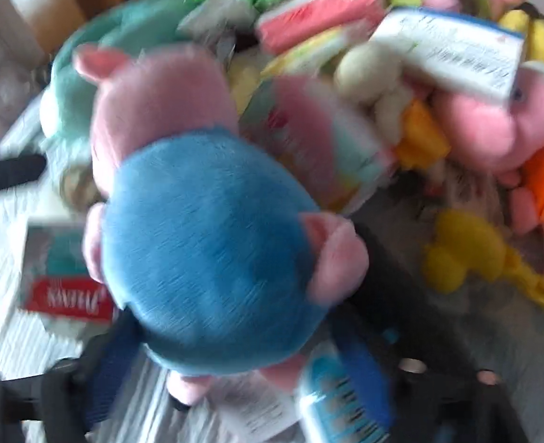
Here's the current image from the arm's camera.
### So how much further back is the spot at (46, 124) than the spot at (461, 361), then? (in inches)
About 5.0 inches

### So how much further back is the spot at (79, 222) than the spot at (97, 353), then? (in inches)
About 3.9 inches

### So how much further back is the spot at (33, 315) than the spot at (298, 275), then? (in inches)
About 4.5 inches

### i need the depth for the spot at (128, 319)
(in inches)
About 3.4 inches

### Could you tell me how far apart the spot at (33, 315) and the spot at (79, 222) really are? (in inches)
About 5.5 inches

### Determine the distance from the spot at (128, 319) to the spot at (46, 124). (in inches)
About 12.3 inches

